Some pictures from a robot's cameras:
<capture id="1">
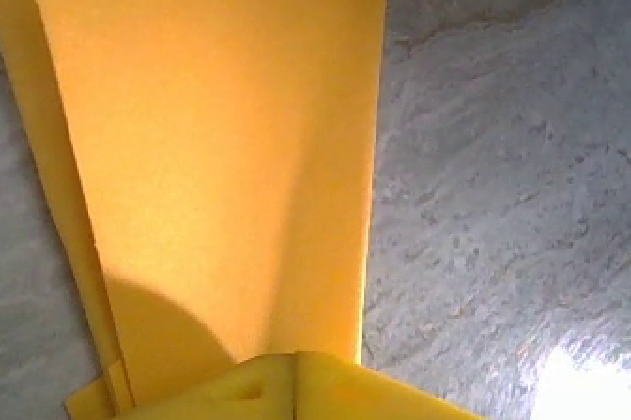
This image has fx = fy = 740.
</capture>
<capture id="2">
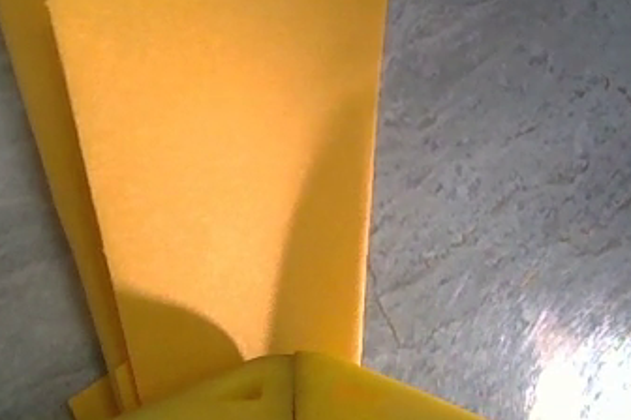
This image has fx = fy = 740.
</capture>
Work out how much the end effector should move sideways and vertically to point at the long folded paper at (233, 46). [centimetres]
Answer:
0.6 cm left; 4.3 cm up
